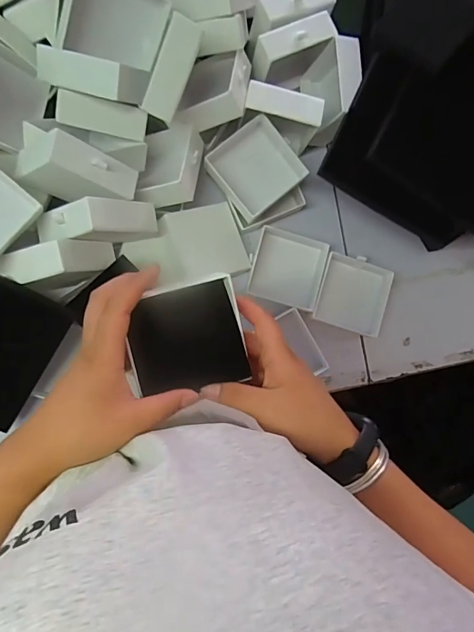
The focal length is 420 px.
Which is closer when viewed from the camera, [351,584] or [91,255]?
[351,584]

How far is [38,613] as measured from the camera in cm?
15.9

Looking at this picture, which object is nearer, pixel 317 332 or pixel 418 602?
pixel 418 602

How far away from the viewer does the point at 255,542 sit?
0.191 meters

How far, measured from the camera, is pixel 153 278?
0.298m

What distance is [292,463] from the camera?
248mm

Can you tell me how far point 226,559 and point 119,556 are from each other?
4.6 cm

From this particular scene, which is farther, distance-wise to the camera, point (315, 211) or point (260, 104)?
point (315, 211)

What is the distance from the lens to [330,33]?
1.564 ft

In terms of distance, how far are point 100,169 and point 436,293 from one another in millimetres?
456

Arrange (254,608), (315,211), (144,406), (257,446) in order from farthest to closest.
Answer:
(315,211) → (144,406) → (257,446) → (254,608)

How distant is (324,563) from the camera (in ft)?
0.606

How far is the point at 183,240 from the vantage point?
486 mm

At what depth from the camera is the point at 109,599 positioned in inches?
6.44

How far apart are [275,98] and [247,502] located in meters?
0.423

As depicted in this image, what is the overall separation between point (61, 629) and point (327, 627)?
4.03 inches

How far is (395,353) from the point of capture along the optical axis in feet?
1.865

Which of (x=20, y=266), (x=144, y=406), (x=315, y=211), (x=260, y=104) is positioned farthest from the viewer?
(x=315, y=211)

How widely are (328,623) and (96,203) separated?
0.367 metres

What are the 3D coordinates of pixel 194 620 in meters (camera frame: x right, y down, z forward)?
(-0.017, 0.120, 0.164)

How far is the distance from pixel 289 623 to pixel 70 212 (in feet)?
1.230

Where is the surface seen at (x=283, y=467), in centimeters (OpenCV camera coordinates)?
(2.7, 8.8, 24.3)

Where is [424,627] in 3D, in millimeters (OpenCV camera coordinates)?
(76, 126, 170)
